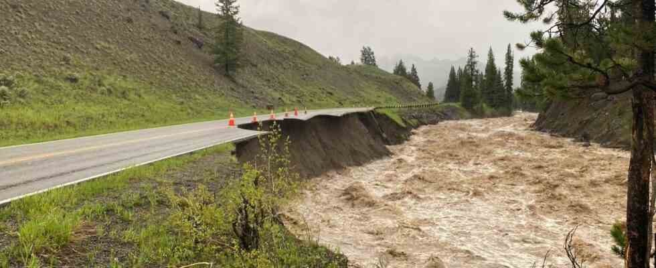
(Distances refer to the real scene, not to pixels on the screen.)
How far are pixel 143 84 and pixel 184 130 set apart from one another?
16.2 m

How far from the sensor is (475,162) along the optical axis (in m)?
21.3

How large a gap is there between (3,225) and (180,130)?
11.6 metres

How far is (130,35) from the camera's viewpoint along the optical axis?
36781mm

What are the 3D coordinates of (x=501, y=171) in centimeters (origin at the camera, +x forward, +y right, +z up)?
(1872, 996, -214)

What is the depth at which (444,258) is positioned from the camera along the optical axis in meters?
8.67

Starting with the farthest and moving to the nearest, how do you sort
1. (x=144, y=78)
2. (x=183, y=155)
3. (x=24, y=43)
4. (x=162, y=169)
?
(x=144, y=78) → (x=24, y=43) → (x=183, y=155) → (x=162, y=169)

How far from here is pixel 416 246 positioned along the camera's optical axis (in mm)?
9258

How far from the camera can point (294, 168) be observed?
15.6 meters

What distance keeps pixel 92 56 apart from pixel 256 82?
21.1 metres

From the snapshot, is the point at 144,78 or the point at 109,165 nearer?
the point at 109,165

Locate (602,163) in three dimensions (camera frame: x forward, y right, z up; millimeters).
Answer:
(19781, 16670, -1771)

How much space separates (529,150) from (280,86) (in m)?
36.8

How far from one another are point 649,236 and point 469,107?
75.9m

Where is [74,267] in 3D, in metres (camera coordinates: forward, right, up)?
(3.92, -3.06, -1.61)

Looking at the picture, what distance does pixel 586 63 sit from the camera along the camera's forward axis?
18.0 feet

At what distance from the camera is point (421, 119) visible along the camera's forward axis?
49.4 metres

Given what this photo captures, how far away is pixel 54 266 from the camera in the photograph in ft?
12.6

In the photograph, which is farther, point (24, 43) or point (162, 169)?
point (24, 43)

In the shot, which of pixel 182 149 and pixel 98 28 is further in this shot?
pixel 98 28

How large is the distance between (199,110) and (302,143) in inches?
568

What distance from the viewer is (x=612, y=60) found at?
5.29 m

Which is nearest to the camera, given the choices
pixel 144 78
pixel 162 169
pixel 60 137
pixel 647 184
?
pixel 647 184
